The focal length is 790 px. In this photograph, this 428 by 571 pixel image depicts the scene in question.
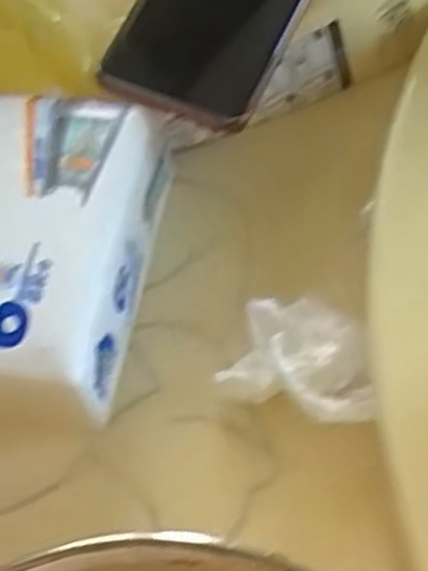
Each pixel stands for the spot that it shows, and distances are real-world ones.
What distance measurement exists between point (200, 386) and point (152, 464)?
0.04 metres

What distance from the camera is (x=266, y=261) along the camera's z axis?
1.154 feet

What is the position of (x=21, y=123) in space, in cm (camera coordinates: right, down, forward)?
(-8.2, -7.0, 33.7)

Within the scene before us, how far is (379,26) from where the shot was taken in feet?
1.22

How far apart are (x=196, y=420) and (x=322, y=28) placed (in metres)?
0.18

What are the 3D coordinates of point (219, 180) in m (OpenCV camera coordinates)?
(0.003, -0.051, 0.382)

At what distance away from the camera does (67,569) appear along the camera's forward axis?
0.23m

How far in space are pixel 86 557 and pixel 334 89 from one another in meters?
0.26

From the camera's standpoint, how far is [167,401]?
33.4cm

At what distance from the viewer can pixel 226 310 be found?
34.6 cm

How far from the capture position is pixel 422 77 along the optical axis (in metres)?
0.35

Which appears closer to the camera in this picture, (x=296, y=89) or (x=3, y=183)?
(x=3, y=183)

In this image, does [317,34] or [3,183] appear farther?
[317,34]

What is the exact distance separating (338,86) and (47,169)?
0.16 m

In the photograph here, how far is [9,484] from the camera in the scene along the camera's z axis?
0.33 metres

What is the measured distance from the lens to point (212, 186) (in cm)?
38.2

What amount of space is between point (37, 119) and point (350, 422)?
0.18m

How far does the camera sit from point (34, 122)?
0.34 m

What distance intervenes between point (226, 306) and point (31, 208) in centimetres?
9.3

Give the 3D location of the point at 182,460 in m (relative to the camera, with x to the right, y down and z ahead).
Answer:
(-0.012, 0.069, 0.326)
